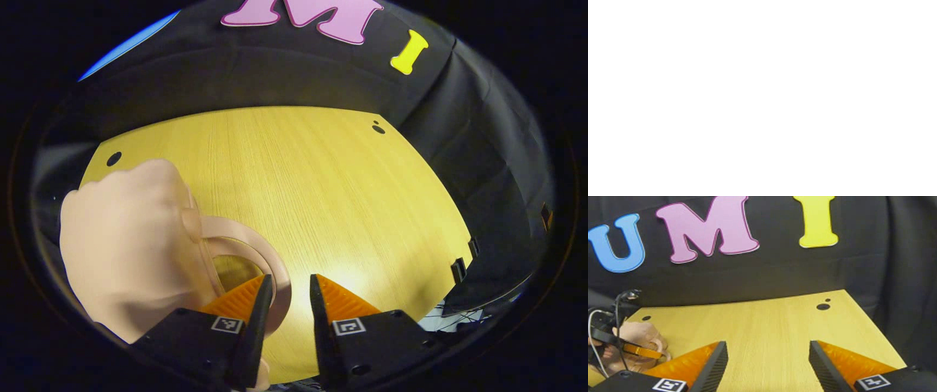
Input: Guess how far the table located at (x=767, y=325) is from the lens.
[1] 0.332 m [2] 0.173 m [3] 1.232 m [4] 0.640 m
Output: [4] 0.640 m
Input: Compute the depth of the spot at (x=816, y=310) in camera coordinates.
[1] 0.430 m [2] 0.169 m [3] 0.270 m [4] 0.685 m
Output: [4] 0.685 m
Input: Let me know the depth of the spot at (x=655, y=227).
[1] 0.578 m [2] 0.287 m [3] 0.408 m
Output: [1] 0.578 m
